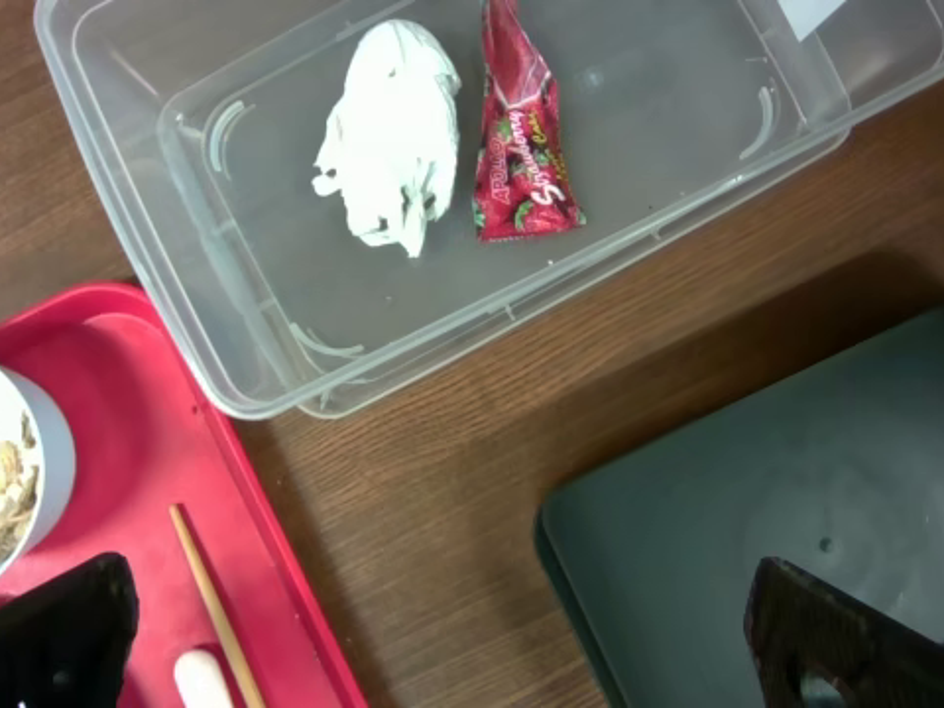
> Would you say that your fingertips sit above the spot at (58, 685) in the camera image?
Yes.
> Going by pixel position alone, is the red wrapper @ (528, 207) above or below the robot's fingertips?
In the image, the red wrapper @ (528, 207) is above the robot's fingertips.
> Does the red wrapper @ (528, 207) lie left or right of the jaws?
Looks like right.
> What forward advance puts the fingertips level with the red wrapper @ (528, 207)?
9.6 in in the pointing direction.
